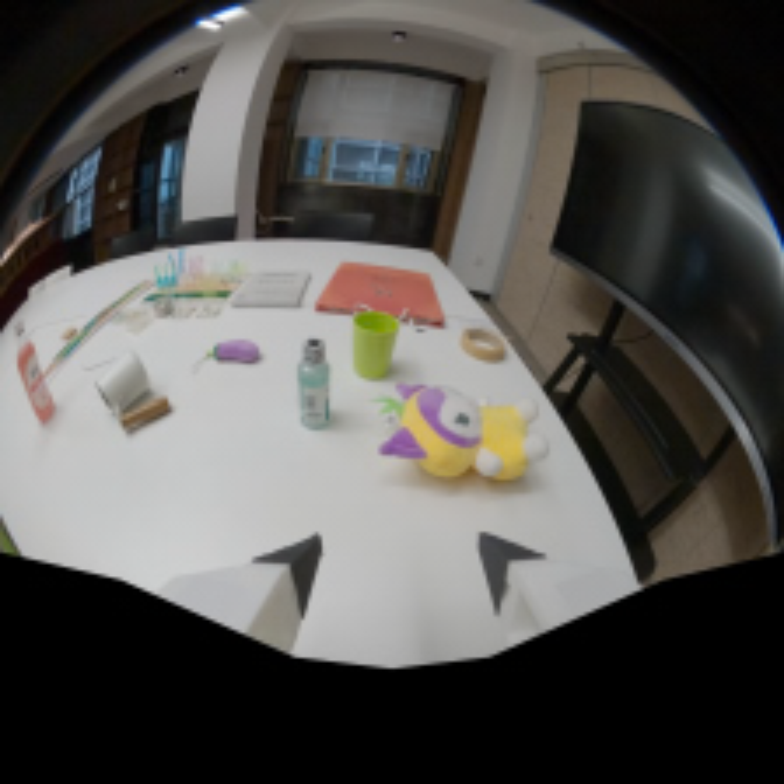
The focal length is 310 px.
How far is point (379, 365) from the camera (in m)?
0.478
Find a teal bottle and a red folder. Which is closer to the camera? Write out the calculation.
Teal bottle: at (313, 386), depth: about 35.1 cm
Red folder: at (379, 292), depth: about 75.6 cm
Comparison: 35.1 < 75.6
Closer: teal bottle
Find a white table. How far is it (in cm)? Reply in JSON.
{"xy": [229, 474], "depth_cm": 31.6}
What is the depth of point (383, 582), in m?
0.255
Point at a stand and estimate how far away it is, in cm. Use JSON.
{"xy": [638, 407], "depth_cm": 78.8}
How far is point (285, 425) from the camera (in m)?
0.391
